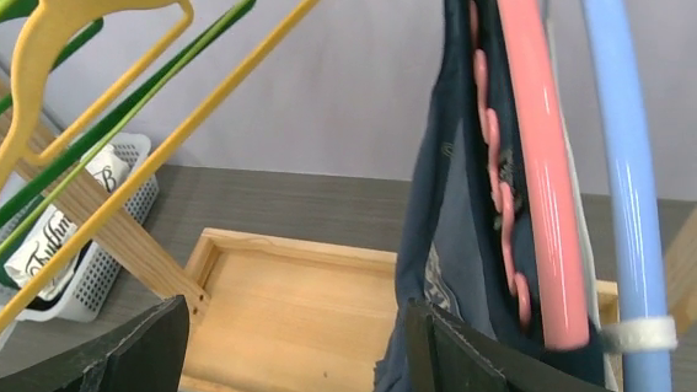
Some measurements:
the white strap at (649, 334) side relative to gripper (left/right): Right
